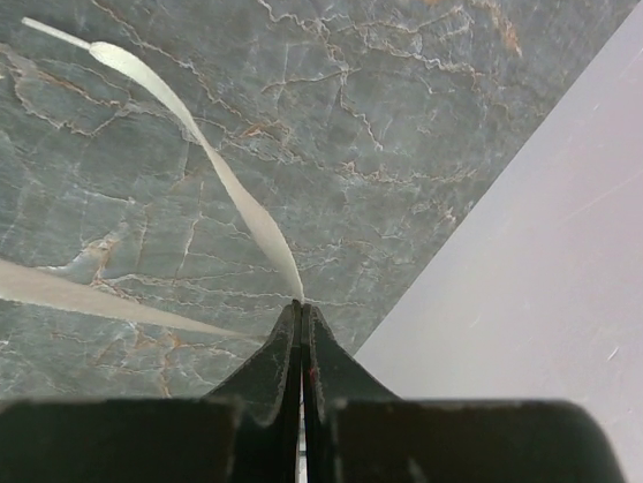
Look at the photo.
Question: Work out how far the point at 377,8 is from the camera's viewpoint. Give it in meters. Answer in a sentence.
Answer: The depth of the point at 377,8 is 0.206 m.

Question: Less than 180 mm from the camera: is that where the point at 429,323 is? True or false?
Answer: False

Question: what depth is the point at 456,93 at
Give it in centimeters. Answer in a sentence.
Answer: Along the camera's viewing axis, the point at 456,93 is 27.4 cm out.

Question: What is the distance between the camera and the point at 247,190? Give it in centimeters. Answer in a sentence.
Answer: The camera is separated from the point at 247,190 by 21.5 cm.

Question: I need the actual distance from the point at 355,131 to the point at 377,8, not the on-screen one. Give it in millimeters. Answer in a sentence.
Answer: The point at 355,131 and the point at 377,8 sit about 59 mm from each other.

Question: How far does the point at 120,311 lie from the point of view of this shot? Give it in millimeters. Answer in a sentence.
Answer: The camera is separated from the point at 120,311 by 206 mm.

